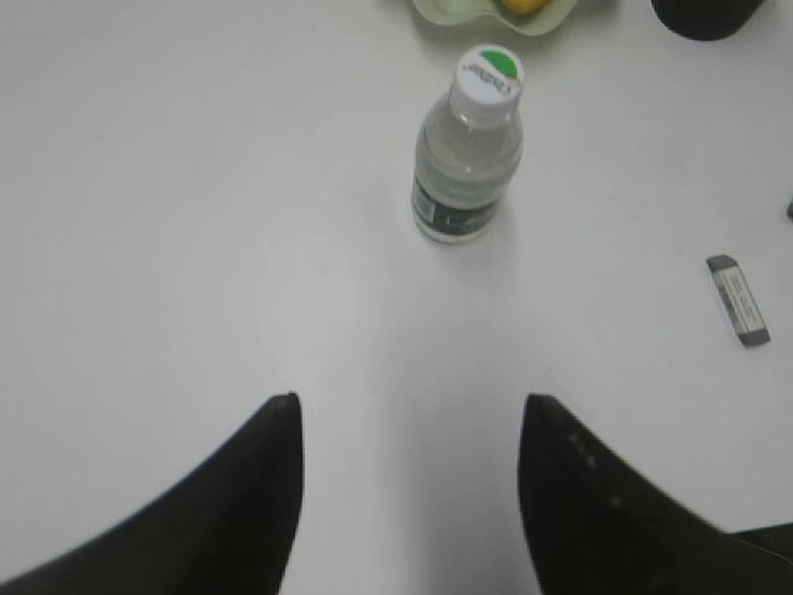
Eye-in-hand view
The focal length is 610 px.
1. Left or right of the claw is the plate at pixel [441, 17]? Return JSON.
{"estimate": "right"}
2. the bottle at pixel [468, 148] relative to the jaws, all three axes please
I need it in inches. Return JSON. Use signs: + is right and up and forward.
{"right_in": 1.3, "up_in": 1.0, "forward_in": 8.3}
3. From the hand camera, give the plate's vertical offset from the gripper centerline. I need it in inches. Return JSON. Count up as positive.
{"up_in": 3.5}
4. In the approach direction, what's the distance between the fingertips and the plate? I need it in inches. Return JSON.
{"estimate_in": 14.7}
